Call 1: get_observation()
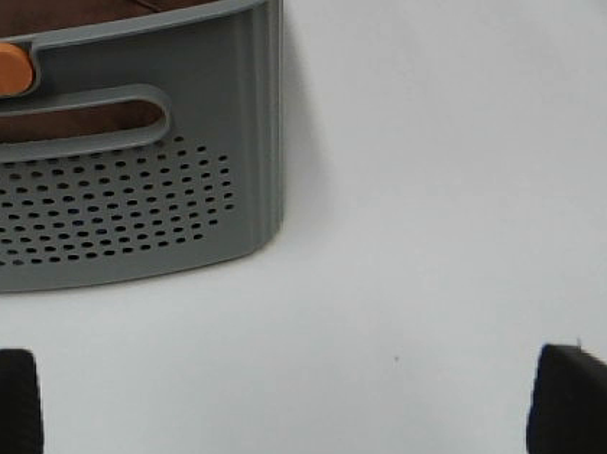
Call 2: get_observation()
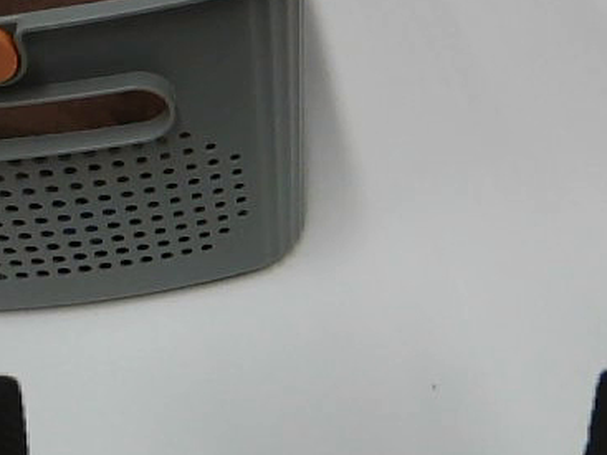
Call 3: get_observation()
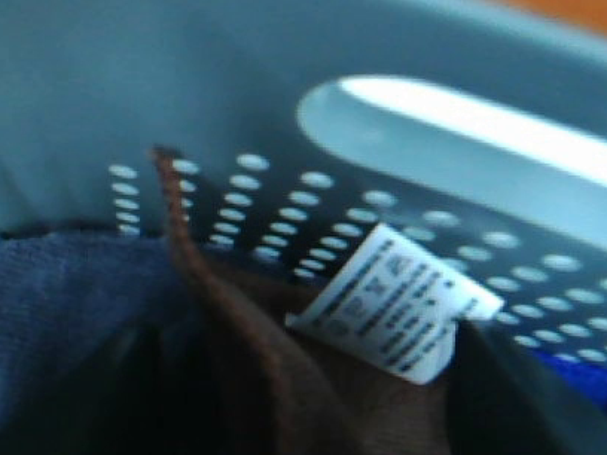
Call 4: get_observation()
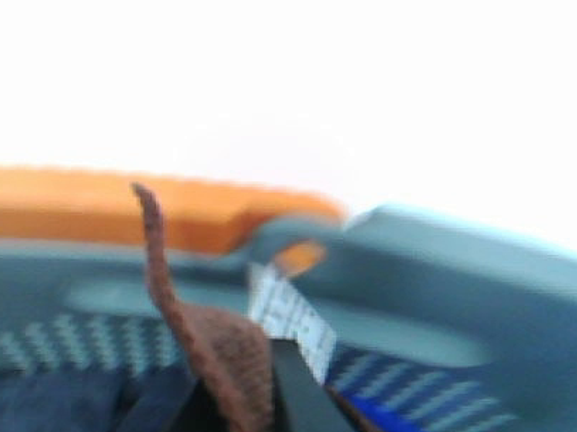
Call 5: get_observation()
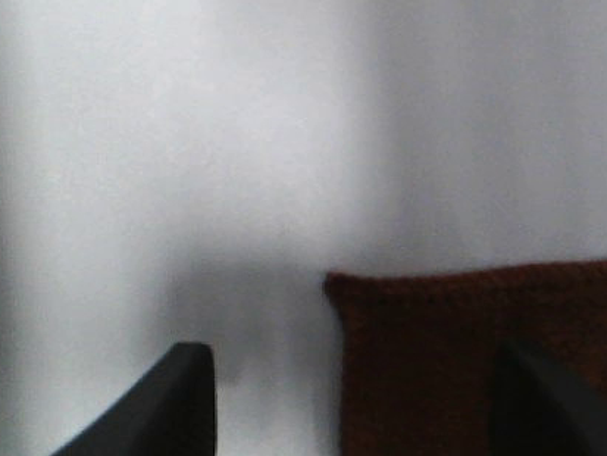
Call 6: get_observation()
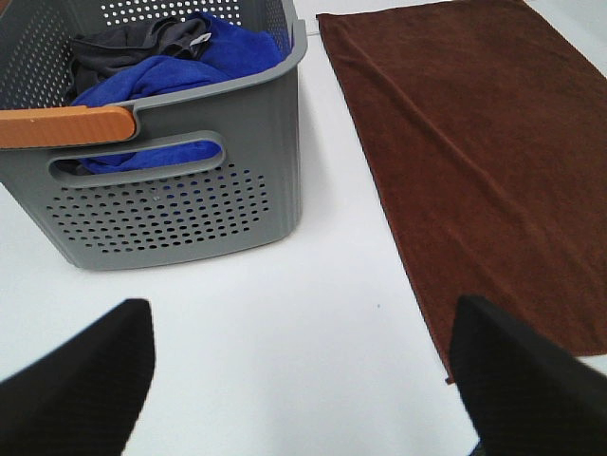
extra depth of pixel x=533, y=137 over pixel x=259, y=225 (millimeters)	110
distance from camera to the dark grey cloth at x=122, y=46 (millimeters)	548
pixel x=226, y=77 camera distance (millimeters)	500
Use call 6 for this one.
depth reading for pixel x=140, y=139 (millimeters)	309
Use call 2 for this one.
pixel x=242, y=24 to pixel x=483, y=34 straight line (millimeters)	318
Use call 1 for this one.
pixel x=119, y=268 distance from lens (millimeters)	422
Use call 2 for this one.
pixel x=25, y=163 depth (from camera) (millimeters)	344
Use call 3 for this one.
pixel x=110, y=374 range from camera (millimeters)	99
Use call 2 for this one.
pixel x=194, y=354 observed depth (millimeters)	418
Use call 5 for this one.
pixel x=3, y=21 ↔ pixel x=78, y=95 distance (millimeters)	18
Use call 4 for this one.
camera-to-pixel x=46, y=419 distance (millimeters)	234
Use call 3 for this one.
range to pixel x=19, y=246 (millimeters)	144
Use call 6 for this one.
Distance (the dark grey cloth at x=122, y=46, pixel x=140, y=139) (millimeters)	297
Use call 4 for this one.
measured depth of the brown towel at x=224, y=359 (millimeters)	107
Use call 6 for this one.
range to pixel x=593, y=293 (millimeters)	398
